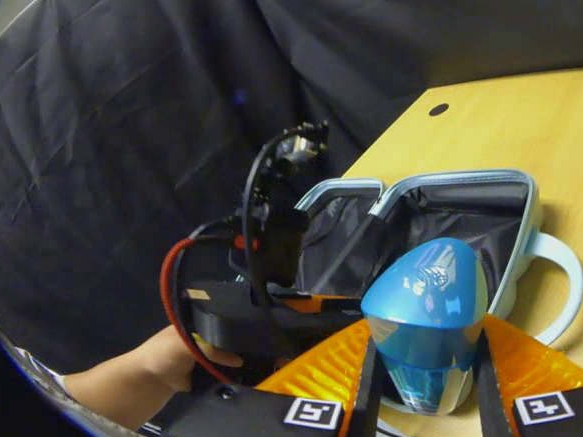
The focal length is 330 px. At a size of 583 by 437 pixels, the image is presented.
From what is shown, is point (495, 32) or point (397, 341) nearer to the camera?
point (397, 341)

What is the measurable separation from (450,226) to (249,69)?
87.0cm

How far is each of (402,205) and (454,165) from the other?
0.515 feet

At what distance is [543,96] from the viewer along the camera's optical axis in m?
0.438

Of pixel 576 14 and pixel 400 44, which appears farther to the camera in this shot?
pixel 400 44

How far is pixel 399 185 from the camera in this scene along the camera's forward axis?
1.470 feet

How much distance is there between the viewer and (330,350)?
0.387ft

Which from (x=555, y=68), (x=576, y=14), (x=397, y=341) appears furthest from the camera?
(x=555, y=68)

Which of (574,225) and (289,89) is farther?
(289,89)

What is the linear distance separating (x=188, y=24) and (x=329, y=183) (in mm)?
720

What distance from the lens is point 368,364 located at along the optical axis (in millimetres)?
105

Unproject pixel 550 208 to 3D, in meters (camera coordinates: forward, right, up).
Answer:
(0.312, 0.323, 0.005)

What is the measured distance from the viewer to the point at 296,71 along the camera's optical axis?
40.34 inches

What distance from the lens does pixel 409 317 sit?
0.086 meters

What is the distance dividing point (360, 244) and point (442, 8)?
1.938ft

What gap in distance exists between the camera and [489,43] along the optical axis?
49.6 centimetres

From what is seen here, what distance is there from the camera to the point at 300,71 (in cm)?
99.7

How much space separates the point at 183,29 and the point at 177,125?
332mm

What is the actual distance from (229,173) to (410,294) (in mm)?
1064

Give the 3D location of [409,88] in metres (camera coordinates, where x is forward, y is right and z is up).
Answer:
(0.784, 0.308, 0.412)

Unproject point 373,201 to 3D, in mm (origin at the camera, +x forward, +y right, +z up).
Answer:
(528, 137, 32)

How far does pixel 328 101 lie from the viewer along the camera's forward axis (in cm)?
104.5

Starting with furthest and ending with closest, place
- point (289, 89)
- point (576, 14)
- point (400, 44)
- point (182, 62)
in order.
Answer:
1. point (289, 89)
2. point (182, 62)
3. point (400, 44)
4. point (576, 14)
